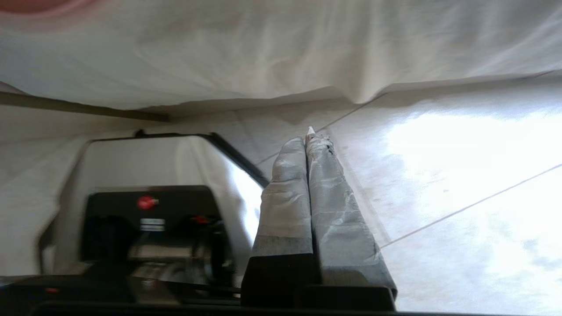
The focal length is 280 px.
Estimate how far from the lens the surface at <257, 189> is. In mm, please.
509
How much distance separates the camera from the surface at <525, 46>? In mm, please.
245
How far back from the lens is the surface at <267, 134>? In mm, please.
736
